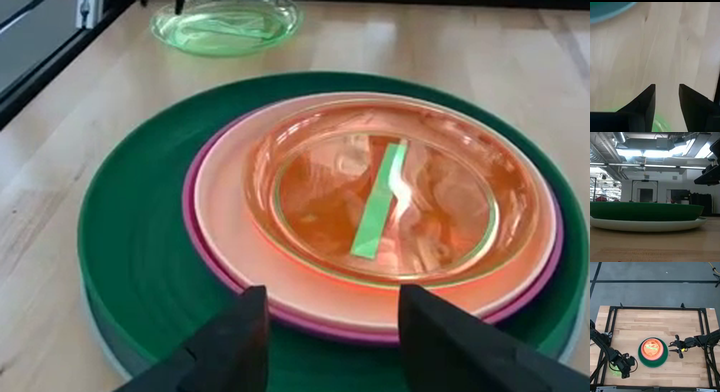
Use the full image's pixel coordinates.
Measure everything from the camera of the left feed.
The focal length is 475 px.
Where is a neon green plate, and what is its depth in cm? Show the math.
Position in the image: (224, 33)
Opposite edges: (151, 23), (298, 23)
Size in pixels = 298 - 151 = 147 px
Actual size: about 15.8 cm
Depth = focal length * actual size / size in pixels = 475 * 15.8 / 147 = 51.1 cm
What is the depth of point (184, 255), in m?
0.24
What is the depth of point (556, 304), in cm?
19.7
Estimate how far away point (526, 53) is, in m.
0.44
